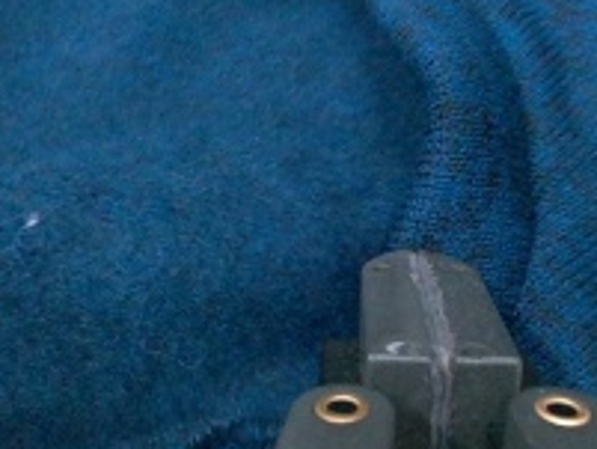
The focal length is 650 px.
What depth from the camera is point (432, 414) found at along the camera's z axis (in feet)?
0.234

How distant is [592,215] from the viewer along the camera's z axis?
0.099 m

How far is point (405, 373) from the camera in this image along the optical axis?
0.071 m

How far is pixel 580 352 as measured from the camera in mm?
91

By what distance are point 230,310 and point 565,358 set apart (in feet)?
0.165

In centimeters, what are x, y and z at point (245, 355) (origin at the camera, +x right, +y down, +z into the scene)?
(-0.8, 2.0, 9.8)

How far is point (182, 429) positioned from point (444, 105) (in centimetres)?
7.0

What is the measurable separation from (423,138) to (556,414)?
0.063m

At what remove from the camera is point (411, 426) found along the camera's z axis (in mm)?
72

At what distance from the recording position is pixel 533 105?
11.7cm

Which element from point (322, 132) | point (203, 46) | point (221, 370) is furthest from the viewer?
point (203, 46)

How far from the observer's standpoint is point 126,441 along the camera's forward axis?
9.5 cm

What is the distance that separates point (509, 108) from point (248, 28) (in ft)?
0.218

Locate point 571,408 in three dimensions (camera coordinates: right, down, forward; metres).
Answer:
(0.029, 0.019, 0.065)

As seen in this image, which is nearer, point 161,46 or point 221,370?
point 221,370

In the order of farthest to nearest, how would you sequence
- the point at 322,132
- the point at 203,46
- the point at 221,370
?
the point at 203,46
the point at 322,132
the point at 221,370

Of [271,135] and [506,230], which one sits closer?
[506,230]

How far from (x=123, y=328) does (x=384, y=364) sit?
4.4 cm

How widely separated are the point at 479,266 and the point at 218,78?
0.074 metres

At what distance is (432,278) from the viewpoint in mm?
89

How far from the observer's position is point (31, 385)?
98mm

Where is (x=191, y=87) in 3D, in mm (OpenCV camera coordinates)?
(-23, -29, 143)

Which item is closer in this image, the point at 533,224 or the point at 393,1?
the point at 533,224
